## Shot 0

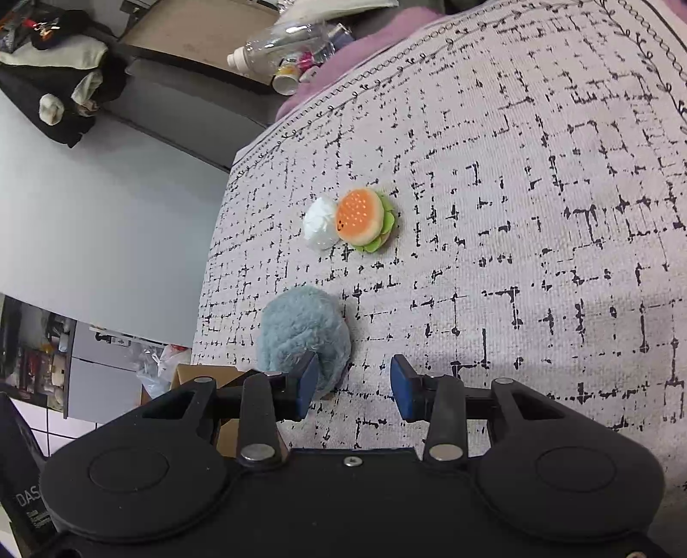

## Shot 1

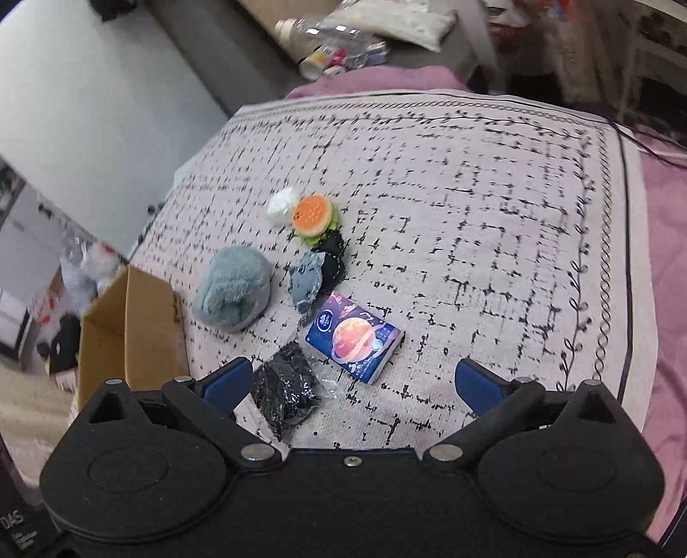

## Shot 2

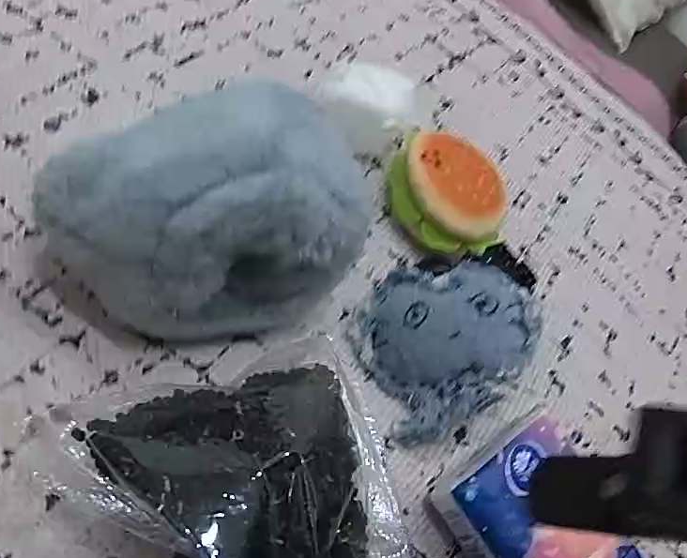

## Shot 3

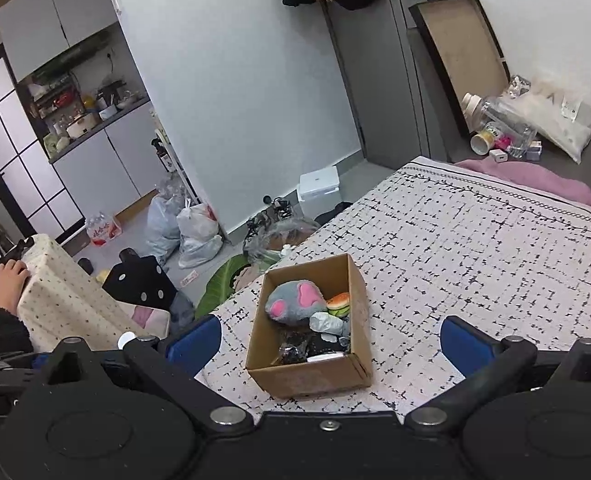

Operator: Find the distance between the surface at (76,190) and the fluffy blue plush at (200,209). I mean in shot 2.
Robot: around 3.8 cm
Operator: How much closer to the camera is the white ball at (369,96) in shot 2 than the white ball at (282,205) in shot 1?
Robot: 6.7 cm
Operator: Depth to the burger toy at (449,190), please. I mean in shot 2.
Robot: around 28.3 cm
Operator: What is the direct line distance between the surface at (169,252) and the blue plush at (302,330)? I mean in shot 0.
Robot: around 135.8 cm
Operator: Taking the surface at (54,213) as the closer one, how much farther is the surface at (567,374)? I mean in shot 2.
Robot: around 9.6 cm
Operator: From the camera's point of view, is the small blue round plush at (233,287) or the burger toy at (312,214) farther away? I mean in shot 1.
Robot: the burger toy
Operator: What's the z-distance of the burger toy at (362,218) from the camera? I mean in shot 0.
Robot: around 25.1 cm
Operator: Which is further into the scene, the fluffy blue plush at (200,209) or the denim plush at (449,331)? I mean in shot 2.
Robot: the denim plush
